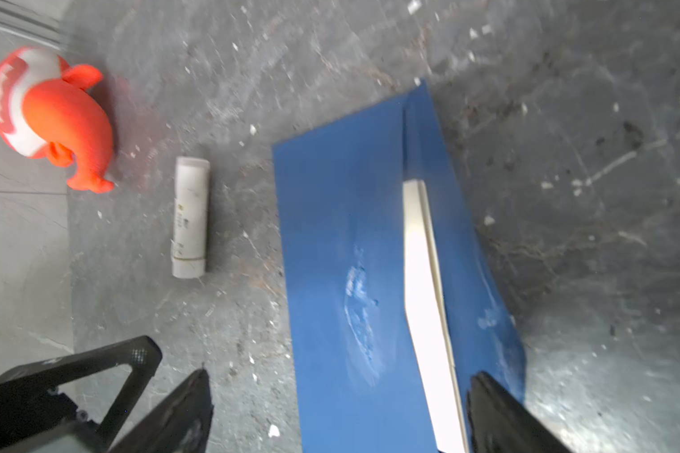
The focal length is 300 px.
Picture a shutter sliding up over the image from the bottom. Which gets covered first: the orange plush toy or the letter?
The letter.
If a flash went off at the camera, which object would its light reach first, the orange plush toy or the letter?
The letter.
Which of the orange plush toy or the letter does not have the other one to its left, from the camera's view?
The orange plush toy.
If I'm facing the camera, should I look to my left or right of the letter to find the orange plush toy?
Right.
If the camera moved only as far as the letter is away, would it still fall short of the orange plush toy?
Yes.
